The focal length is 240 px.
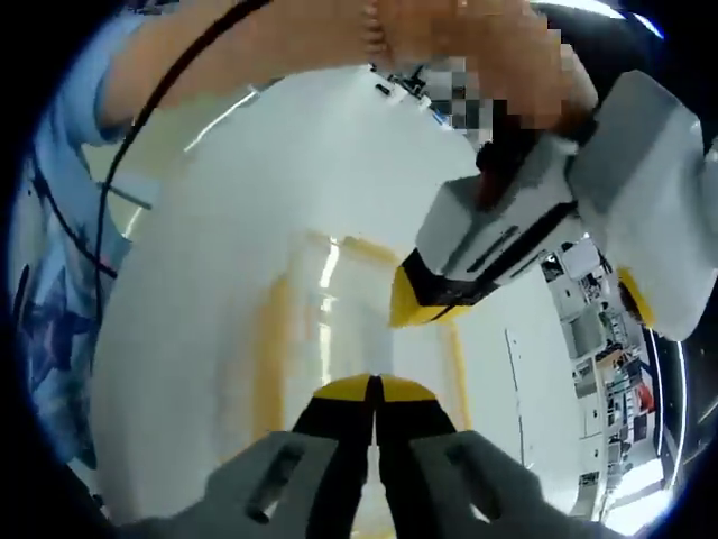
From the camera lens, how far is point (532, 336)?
1.581 ft

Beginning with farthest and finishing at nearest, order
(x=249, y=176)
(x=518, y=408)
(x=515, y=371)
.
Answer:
(x=515, y=371) → (x=518, y=408) → (x=249, y=176)

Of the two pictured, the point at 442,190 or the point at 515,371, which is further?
the point at 515,371

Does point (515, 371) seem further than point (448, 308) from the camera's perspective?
Yes

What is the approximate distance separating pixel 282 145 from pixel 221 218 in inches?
6.86

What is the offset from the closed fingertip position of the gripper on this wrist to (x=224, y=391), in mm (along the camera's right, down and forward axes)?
(-122, 33, 7)

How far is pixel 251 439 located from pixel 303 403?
5.5 cm

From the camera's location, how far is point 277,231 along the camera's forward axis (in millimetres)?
231

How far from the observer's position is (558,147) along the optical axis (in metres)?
0.043

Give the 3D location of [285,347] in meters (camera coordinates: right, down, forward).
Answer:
(-0.073, 0.062, 0.181)

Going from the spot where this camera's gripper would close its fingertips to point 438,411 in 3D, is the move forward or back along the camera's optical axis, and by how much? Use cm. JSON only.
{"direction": "back", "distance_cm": 5.4}

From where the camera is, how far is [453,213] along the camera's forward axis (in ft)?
0.242

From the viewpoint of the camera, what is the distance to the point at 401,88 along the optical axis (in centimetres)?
79.5

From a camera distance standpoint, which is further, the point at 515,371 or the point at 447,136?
the point at 447,136

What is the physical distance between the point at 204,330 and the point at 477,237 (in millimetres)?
191

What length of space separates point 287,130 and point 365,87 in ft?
2.419

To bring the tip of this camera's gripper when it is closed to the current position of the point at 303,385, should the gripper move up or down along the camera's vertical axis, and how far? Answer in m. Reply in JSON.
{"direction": "down", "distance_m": 0.037}

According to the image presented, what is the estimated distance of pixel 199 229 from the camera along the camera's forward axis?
17.9 cm

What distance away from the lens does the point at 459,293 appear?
109 mm

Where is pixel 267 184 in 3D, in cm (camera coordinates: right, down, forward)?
(-12.7, -10.7, 25.2)

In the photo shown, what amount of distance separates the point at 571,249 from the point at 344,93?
2442 millimetres

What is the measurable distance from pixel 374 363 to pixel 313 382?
0.066 m

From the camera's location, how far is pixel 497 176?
6.0 centimetres

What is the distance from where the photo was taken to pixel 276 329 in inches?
7.25

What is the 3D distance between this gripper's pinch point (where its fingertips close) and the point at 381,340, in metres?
0.112

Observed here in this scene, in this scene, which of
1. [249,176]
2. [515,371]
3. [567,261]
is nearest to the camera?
[249,176]

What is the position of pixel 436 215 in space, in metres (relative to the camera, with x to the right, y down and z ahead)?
(0.023, -0.021, 0.080)
